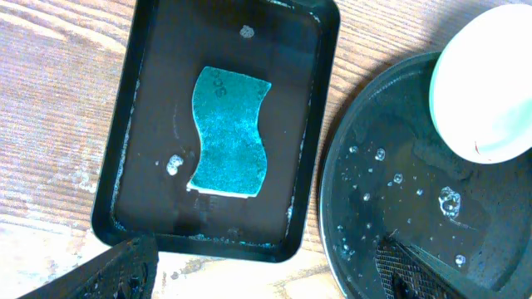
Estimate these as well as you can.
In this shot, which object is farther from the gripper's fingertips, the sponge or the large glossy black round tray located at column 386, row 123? large glossy black round tray
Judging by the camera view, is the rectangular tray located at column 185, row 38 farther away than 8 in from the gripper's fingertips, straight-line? yes
